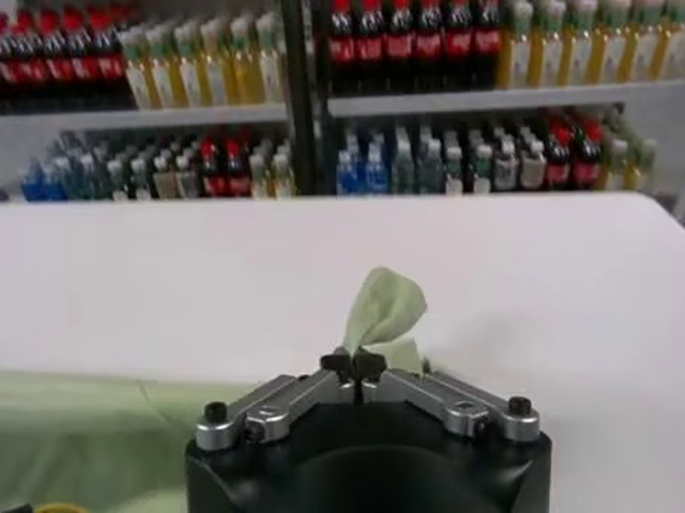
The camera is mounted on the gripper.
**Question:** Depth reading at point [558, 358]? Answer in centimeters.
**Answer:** approximately 33.0 centimetres

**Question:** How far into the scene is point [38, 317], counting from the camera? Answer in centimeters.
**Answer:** approximately 40.5 centimetres

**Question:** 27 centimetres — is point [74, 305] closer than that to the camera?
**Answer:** no

